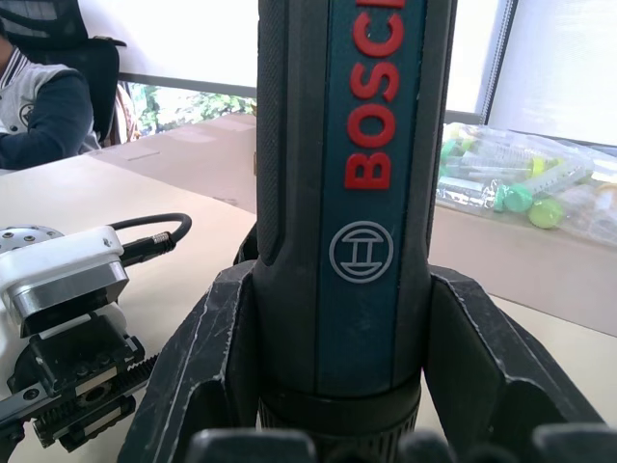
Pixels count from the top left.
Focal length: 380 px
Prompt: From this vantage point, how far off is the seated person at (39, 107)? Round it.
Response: 101 cm.

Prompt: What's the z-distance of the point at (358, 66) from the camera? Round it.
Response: 6 cm.

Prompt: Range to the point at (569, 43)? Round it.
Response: 64 cm.

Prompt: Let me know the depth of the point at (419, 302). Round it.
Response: 7 cm.

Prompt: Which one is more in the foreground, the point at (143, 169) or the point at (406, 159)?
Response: The point at (406, 159).

